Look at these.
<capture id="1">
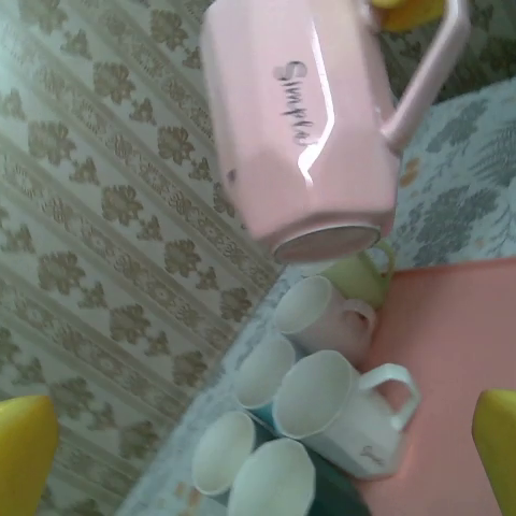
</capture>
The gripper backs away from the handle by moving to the left.
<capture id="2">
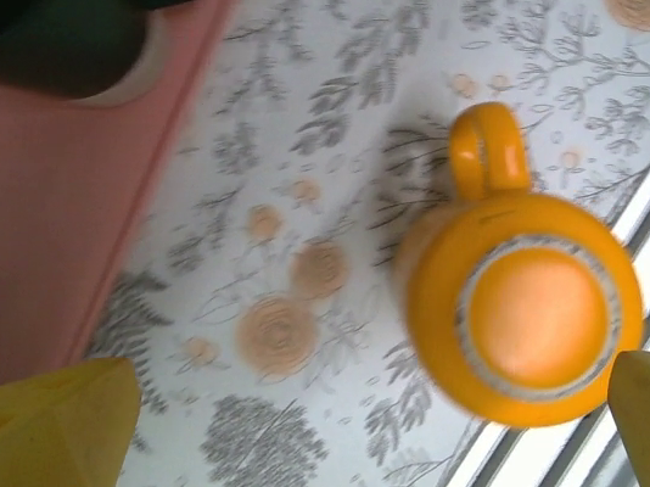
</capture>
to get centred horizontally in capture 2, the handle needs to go left.
